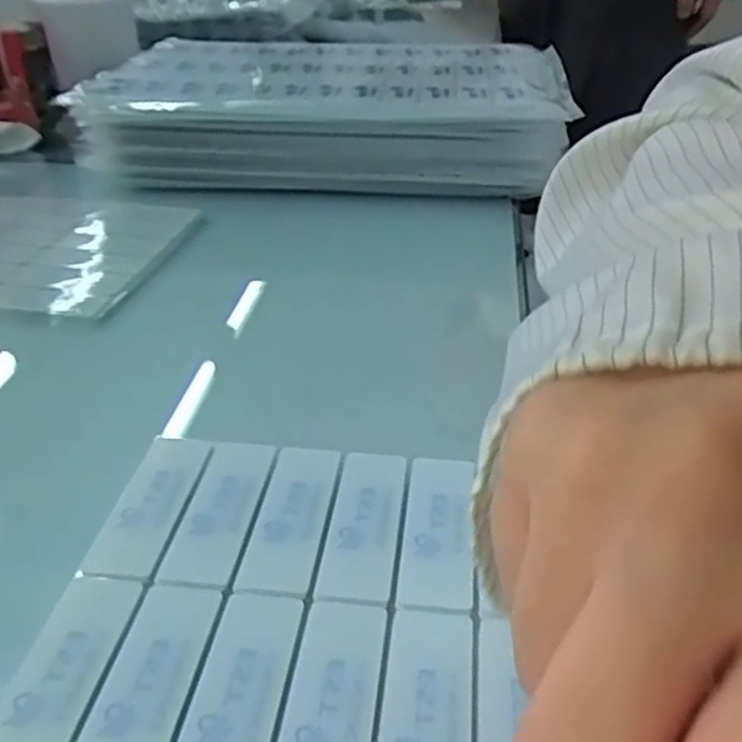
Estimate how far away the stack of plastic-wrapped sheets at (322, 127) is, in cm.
51.4
